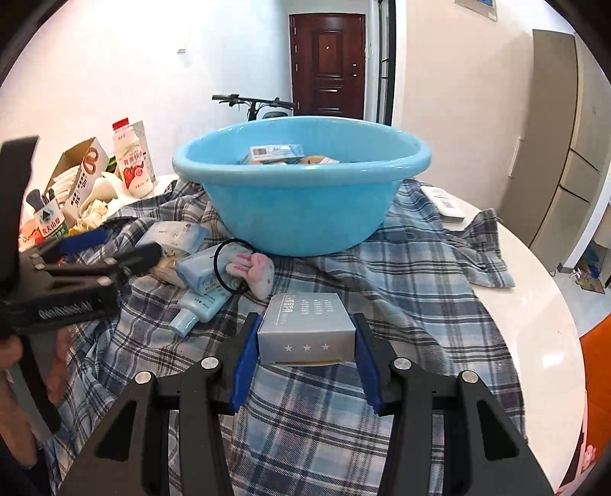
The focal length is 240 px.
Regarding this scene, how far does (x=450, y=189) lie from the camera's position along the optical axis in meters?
1.39

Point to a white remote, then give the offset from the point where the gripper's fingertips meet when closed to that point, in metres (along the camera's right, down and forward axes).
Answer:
[443,203], offset (0.226, -0.124, 0.202)

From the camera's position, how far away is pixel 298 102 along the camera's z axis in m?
3.29

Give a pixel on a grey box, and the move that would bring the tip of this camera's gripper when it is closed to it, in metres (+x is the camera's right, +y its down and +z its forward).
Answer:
(305, 327), offset (-0.001, -0.004, -0.023)

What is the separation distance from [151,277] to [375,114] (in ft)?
10.73

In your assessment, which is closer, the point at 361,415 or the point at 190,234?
the point at 361,415

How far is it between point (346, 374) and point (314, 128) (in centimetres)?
37.1

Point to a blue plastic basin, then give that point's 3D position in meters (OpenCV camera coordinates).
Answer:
(301, 198), at (-0.003, -0.045, 0.178)

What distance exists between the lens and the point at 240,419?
0.13 m

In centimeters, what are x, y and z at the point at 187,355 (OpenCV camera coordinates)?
(-10.5, 8.7, 17.7)

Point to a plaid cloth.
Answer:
[401,282]

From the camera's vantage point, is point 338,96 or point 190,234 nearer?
point 190,234

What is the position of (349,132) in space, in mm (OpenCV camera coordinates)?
(72, -205, 343)

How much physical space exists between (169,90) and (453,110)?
5.404ft

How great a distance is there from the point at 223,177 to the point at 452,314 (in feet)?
0.79

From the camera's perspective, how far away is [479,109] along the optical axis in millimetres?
943

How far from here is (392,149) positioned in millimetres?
286

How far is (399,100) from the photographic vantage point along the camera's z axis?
1148 millimetres

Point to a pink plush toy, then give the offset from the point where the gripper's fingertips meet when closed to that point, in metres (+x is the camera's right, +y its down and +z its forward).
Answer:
(256, 271), offset (-0.047, -0.024, 0.085)

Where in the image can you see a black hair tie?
(225, 267)

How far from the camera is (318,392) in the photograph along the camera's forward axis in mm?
159

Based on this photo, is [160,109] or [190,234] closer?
[190,234]

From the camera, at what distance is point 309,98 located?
3.23 m
